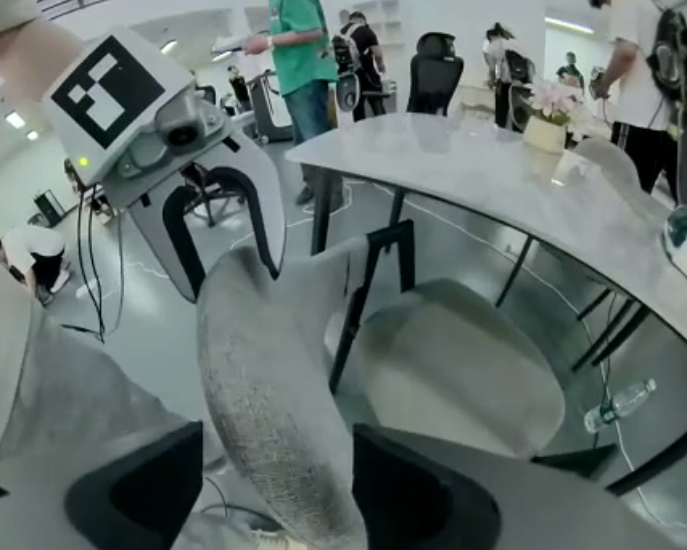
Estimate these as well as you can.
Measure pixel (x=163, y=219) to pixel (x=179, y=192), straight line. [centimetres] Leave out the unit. 2.4
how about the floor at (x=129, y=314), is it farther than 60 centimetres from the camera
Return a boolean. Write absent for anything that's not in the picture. true
